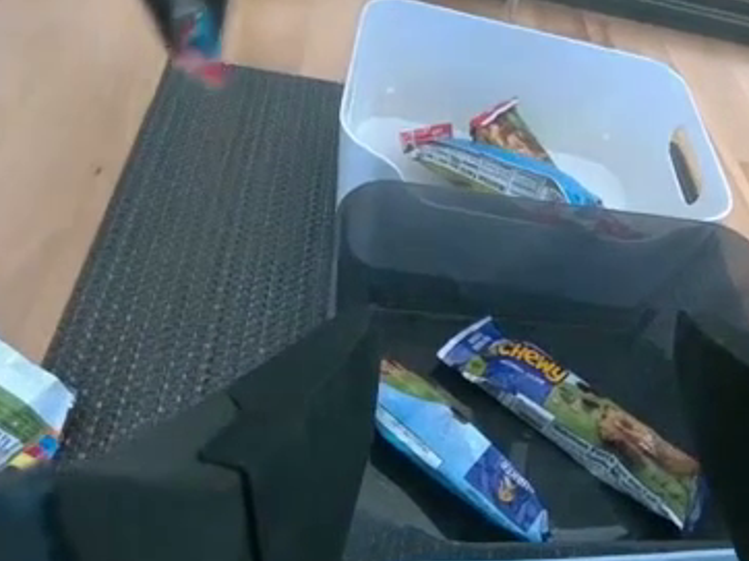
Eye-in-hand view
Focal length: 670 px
The wrapper at <507, 367>: nearer than 300 millimetres to the end effector's fingertips?
yes

